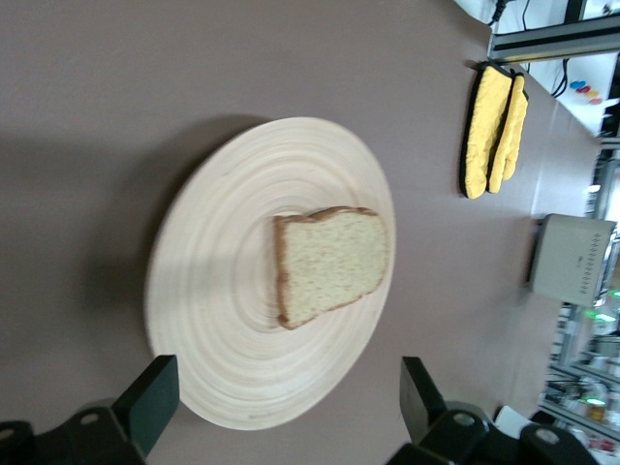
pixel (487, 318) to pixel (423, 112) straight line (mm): 612
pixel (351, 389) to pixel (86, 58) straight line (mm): 498
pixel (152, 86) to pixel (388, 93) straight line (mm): 304
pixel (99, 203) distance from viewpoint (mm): 262
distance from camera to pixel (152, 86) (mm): 273
